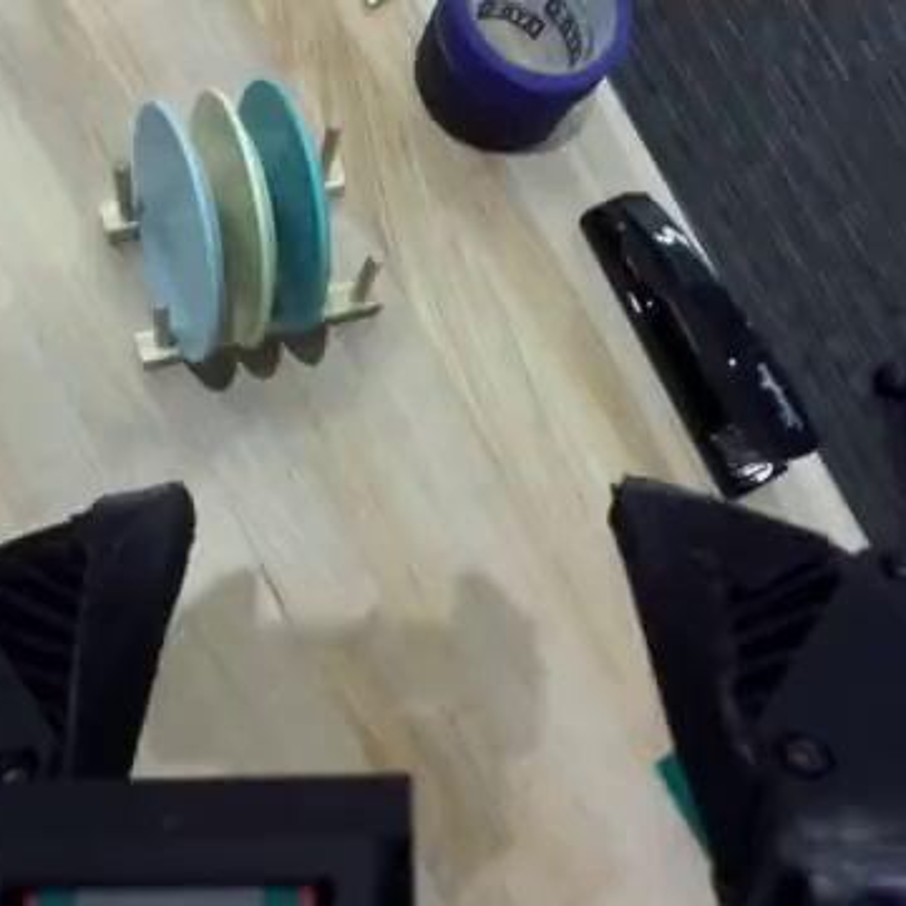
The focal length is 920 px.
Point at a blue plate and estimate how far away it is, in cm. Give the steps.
Pixel: (270, 114)
Opposite edges: (270, 81), (312, 324)
Apparent span = √((312 - 270)² + (324 - 81)²) = 247 px
Actual span ≈ 10.4 cm
Distance from the camera = focal length · actual span / apparent span = 920 · 10.4 / 247 = 38.7 cm
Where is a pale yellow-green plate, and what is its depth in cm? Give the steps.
Pixel: (220, 137)
Opposite edges: (219, 95), (259, 341)
Apparent span = √((259 - 219)² + (341 - 95)²) = 249 px
Actual span ≈ 10.3 cm
Distance from the camera = focal length · actual span / apparent span = 920 · 10.3 / 249 = 38.1 cm
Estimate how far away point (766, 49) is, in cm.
166.1
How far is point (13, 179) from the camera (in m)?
0.464
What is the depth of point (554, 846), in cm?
46.7
